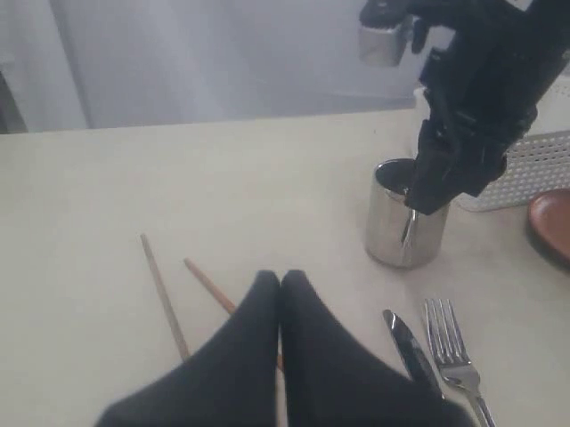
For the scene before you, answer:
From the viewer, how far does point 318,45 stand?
821mm

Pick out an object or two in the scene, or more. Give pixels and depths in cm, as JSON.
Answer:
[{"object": "chopsticks", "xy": [165, 294], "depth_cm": 37.1}]

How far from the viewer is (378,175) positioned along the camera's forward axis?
15.31 inches

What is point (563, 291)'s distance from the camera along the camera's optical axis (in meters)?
0.371

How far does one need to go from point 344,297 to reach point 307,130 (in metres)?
0.332

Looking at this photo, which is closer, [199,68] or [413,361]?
[413,361]

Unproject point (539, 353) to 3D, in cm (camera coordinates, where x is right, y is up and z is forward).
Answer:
(18.4, -11.5, 31.9)

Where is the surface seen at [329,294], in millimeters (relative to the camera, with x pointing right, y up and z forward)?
(39, -85, 368)

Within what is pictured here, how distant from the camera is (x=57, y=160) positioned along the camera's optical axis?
22.31 inches

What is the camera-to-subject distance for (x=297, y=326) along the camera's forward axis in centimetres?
8.6

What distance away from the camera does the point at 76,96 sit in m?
0.847

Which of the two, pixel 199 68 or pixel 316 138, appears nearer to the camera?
pixel 316 138

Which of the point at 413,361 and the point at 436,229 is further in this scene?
the point at 436,229

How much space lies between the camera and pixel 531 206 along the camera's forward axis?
0.447 metres

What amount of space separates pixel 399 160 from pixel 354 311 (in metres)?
0.143

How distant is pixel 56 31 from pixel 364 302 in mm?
737

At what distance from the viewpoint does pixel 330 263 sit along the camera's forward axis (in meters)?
0.401

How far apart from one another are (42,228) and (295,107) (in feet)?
1.807
